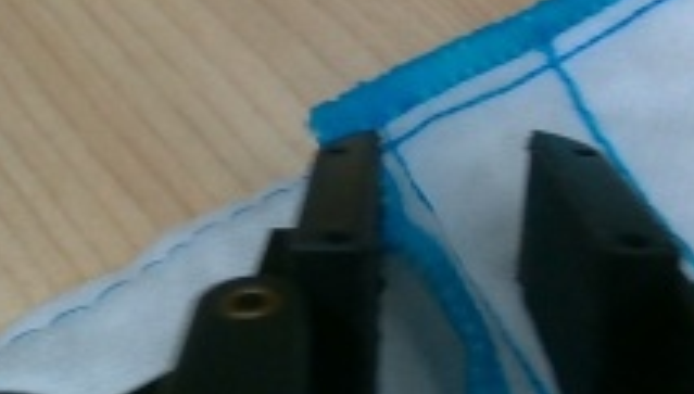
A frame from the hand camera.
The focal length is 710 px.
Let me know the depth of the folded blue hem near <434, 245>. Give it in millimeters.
About 110 millimeters

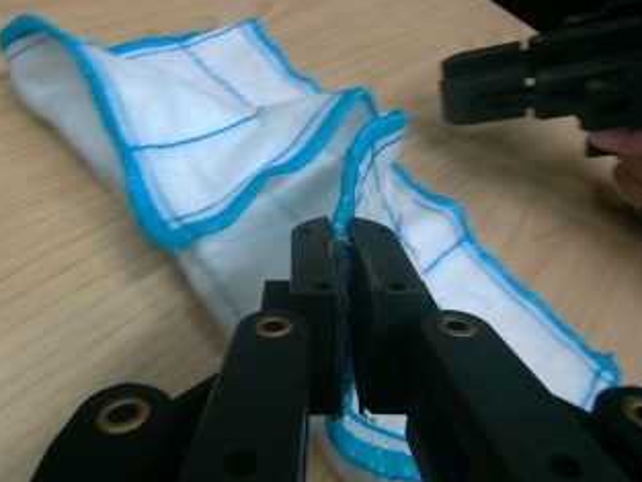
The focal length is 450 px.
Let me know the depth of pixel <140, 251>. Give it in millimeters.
About 163 millimeters

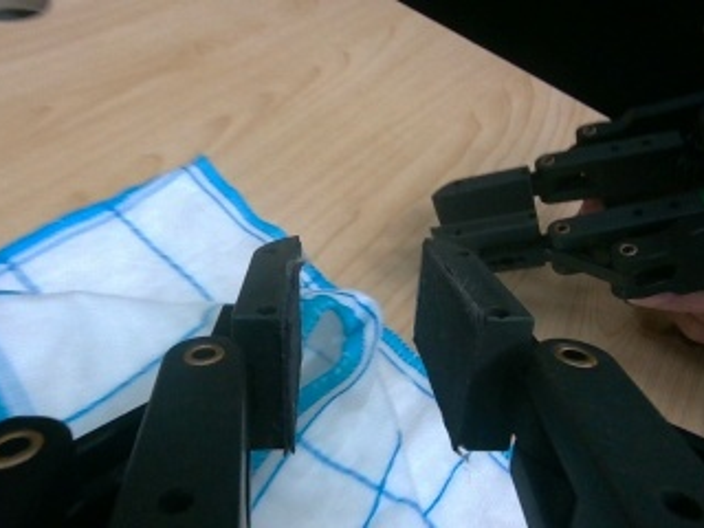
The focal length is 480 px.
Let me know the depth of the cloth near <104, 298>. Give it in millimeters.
About 159 millimeters

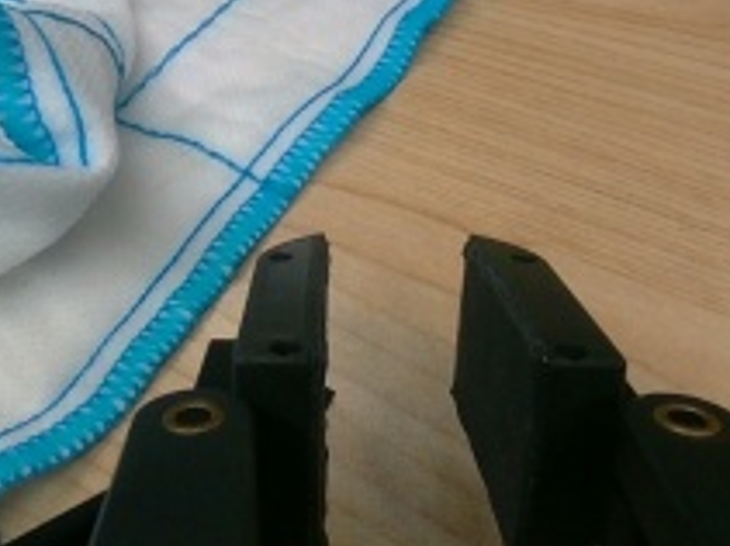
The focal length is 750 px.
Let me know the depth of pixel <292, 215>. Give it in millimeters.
About 154 millimeters

